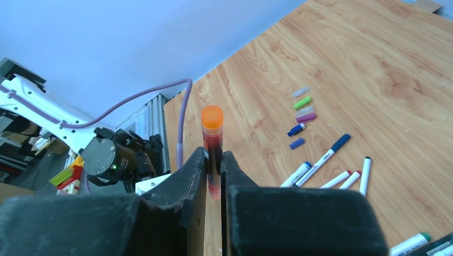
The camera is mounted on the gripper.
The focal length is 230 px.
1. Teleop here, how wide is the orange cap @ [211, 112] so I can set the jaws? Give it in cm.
It's about 1.1 cm across.
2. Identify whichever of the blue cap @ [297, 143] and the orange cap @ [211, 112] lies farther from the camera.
I think the blue cap.
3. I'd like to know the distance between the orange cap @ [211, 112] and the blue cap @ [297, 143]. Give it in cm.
They're about 39.4 cm apart.
